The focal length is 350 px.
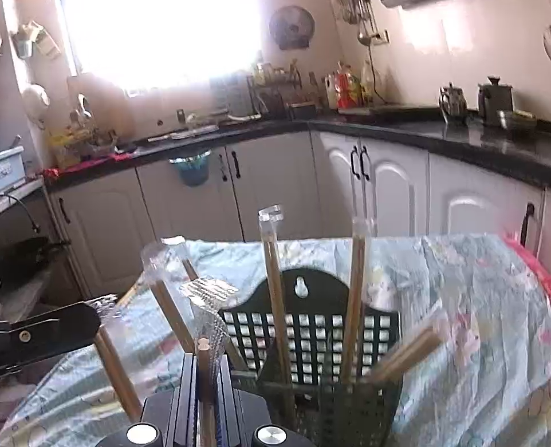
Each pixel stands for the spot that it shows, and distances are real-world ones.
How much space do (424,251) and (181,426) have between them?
0.630 m

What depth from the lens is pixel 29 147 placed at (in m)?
1.492

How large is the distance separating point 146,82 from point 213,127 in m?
0.584

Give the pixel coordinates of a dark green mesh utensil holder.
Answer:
(346, 413)

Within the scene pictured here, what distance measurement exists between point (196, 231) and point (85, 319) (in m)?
1.529

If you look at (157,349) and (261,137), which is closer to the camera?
(157,349)

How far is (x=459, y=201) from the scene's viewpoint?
2.719 feet

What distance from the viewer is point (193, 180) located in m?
1.507

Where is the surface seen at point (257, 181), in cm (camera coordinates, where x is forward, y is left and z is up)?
(165.7, 8.1, 19.7)

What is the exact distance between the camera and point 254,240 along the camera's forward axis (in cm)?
174.4

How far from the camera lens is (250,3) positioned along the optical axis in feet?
6.275

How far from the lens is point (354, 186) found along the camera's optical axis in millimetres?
1403

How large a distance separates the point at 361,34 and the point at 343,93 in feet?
1.494

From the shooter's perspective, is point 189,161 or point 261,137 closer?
point 189,161

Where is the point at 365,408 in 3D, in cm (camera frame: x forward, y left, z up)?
(24.4, -7.7, -14.0)

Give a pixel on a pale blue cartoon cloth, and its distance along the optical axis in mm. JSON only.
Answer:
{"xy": [495, 362], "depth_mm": 348}

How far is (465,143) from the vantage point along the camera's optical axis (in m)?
0.732

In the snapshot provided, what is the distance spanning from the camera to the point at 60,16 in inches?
62.58

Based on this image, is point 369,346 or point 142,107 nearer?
point 369,346
